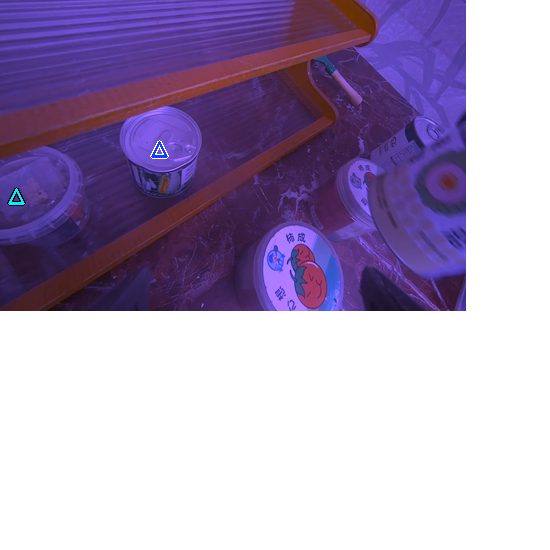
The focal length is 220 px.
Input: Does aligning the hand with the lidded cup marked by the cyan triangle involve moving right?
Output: No.
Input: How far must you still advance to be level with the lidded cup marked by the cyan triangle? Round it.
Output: 7 cm.
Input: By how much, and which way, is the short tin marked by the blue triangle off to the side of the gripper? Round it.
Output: Left 9 cm.
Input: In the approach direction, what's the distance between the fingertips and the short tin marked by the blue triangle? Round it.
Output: 13 cm.
